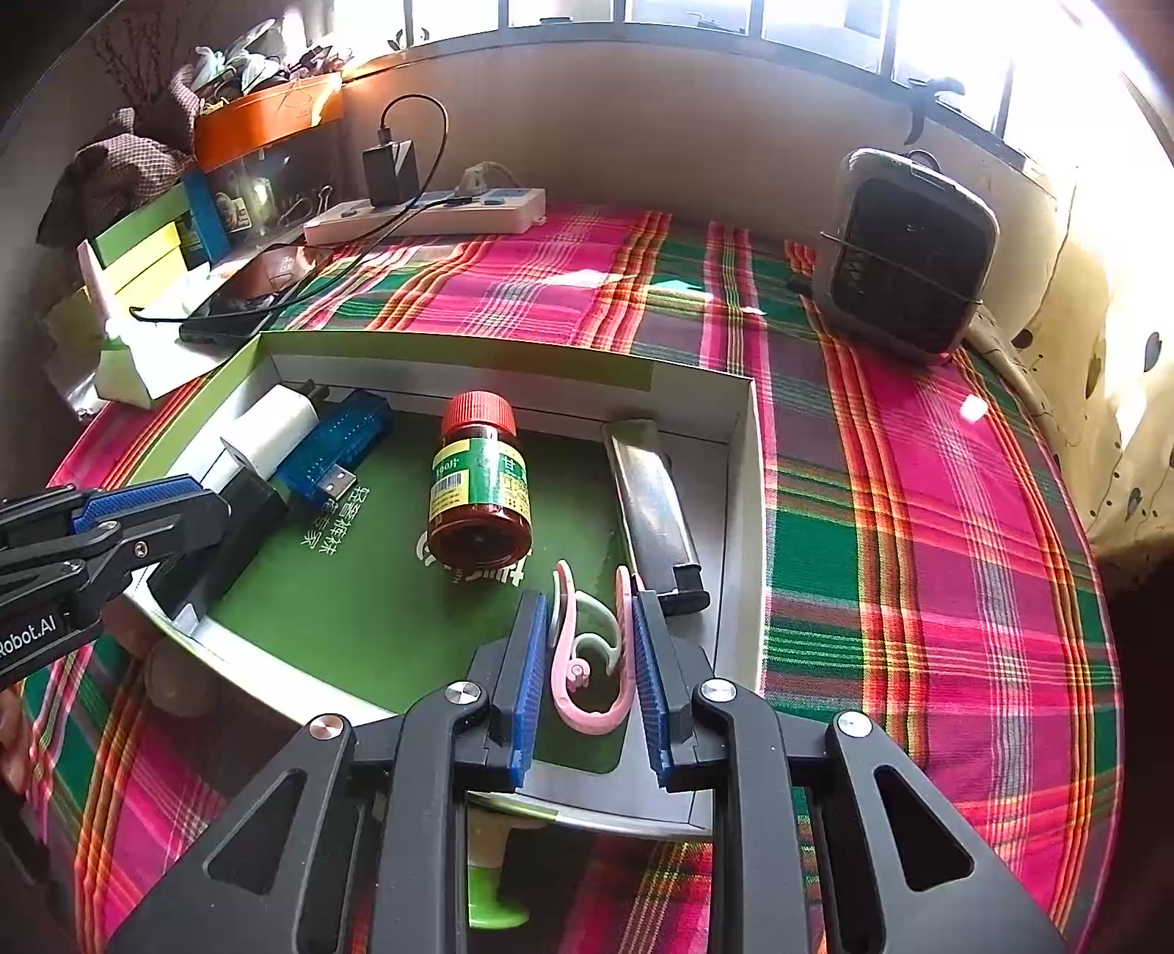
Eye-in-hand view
Operator: If a tracker's offset is estimated x minus true x (rightward positive), and it put the estimate on the pink clip when the truth was the white charger, is the offset positive or negative?
A: positive B: negative
Robot: A
Operator: If objects in the photo were listed from top to bottom, which of the pink clip or the red-capped brown bottle at 480,476 would come later?
A: the red-capped brown bottle B: the pink clip
Robot: B
Operator: Measuring how far the white charger is from the red-capped brown bottle at 480,476, with the tape's end hooked on the red-capped brown bottle at 480,476, which way does the tape run across the photo: left or right?
A: left B: right
Robot: A
